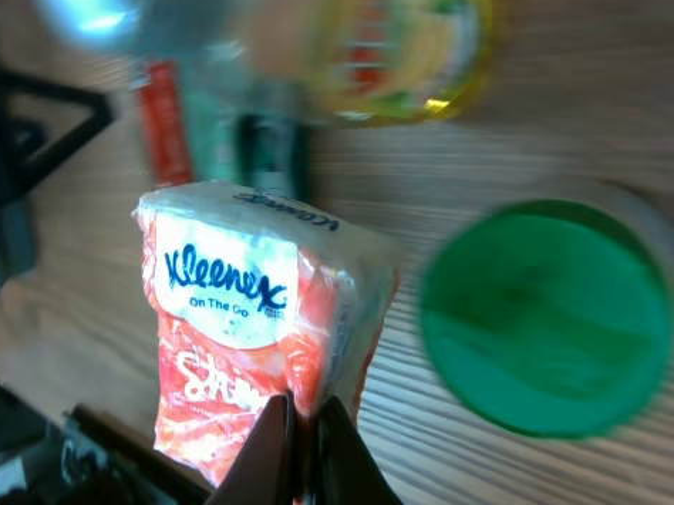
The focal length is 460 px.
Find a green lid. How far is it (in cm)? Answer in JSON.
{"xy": [548, 305], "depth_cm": 12.0}
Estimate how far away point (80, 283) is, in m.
0.475
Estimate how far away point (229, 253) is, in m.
0.092
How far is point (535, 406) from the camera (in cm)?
12.7
